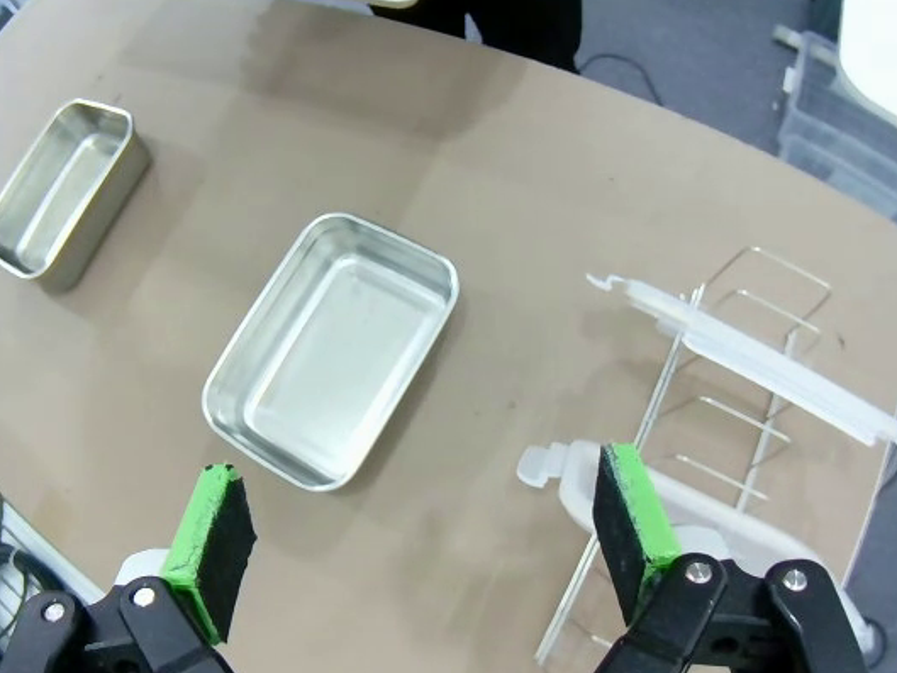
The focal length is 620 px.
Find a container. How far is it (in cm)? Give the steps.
Location: (306, 385)
Opposite edges: (256, 303), (404, 392)
Apparent size = sqrt((404 - 256)^2 + (392 - 303)^2) = 173 px
True size ≈ 12.7 cm
Distance = focal length * true size / apparent size = 620 * 12.7 / 173 = 45.5 cm
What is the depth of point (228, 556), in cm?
11.5
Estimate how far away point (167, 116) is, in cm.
57.9
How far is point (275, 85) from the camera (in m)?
0.57
